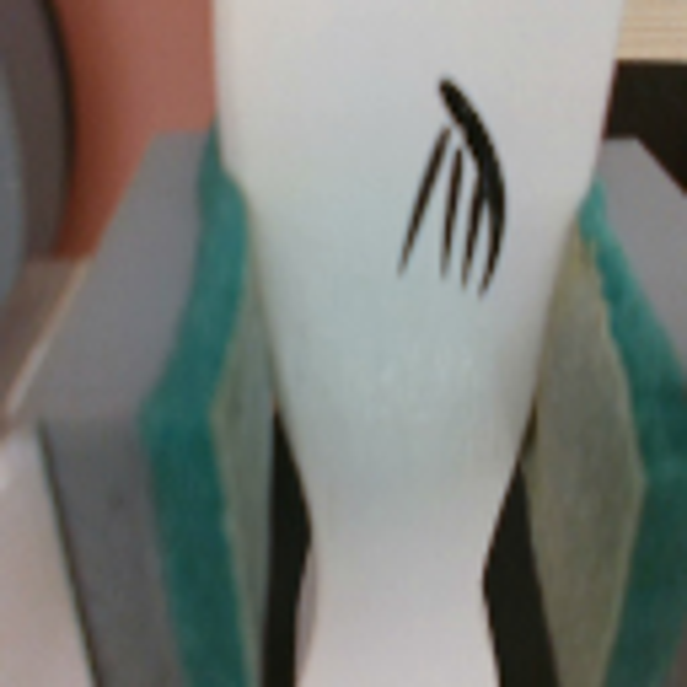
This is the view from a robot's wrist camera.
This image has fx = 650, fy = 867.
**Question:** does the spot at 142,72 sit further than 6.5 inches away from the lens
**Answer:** Yes.

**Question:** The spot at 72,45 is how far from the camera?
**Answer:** 8.3 inches.

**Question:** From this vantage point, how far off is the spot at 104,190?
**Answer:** 8.9 inches.

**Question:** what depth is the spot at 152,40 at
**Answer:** 8.2 inches.

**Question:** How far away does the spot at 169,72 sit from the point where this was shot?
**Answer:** 8.3 inches.

